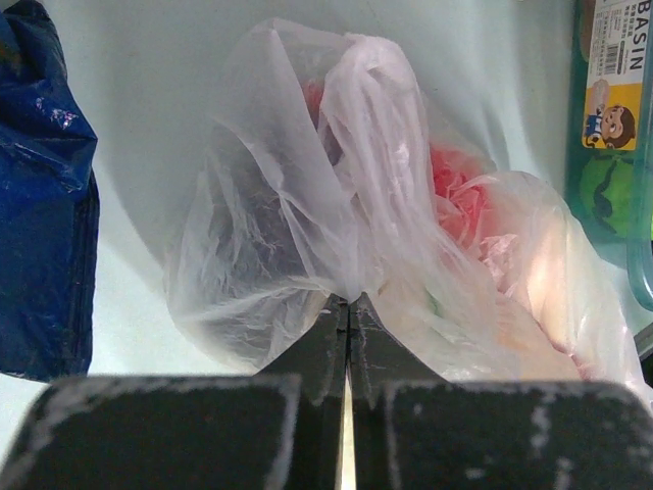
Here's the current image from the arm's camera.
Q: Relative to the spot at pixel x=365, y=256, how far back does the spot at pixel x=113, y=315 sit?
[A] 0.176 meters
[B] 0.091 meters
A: [B]
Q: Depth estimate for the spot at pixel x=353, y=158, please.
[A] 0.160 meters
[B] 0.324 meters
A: [A]
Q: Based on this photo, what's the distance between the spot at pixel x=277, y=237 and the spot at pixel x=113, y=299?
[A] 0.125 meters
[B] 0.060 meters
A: [A]
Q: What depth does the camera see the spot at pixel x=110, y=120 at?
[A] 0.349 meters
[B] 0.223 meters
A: [B]
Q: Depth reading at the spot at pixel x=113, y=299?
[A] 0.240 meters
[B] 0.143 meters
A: [A]
